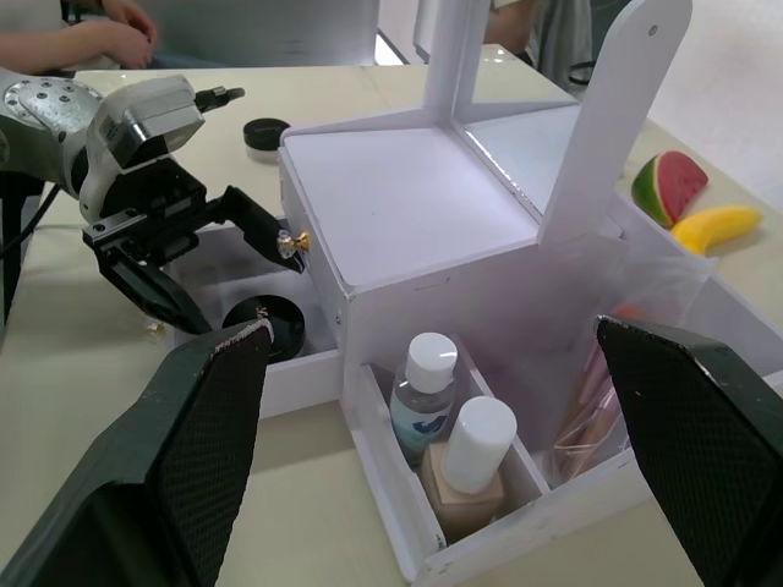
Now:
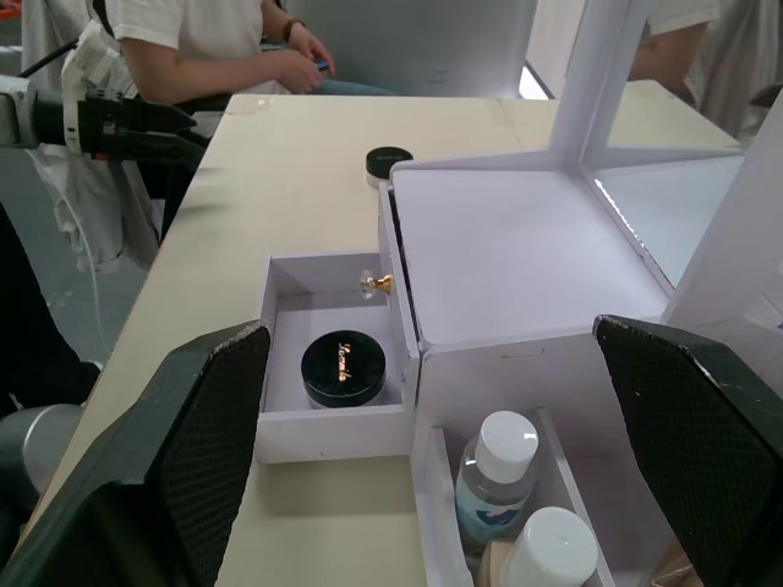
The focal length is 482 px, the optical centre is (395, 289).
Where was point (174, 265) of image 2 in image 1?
[51, 260]
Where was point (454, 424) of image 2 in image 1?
[379, 359]
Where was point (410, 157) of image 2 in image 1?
[288, 126]
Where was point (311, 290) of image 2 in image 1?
[214, 265]
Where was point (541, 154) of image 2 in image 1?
[417, 113]
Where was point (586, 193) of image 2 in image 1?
[460, 144]
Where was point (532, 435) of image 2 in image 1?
[449, 352]
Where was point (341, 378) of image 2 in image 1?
hidden
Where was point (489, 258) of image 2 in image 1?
[389, 208]
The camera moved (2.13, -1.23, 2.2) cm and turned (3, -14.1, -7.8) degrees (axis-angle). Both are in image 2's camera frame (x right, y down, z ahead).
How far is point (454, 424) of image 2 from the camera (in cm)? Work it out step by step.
In image 1: (379, 359)
Lens distortion: small
With the camera's turn undone = (379, 359) rotated by (-3, 14.1, 7.8) degrees = (488, 392)
Disparity in x = 488 - 454 = 34 px
Pixels from centre = 488 - 395 = 93 px
Depth = (focal length · move right - pixels from centre · move ahead) / disparity = (482 · 2.13 - 93 · 2.2) / 34 = (1026.66 - 204.6) / 34 = 822.06 / 34 = 24.2 cm
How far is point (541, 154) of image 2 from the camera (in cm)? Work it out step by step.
In image 1: (417, 113)
Lens distortion: small
With the camera's turn undone = (417, 113) rotated by (-3, 14.1, 7.8) degrees = (561, 146)
Disparity in x = 561 - 541 = 20 px
Pixels from centre = 561 - 395 = 166 px
Depth = (focal length · move right - pixels from centre · move ahead) / disparity = (482 · 2.13 - 166 · 2.2) / 20 = (1026.66 - 365.2) / 20 = 661.46 / 20 = 33.1 cm
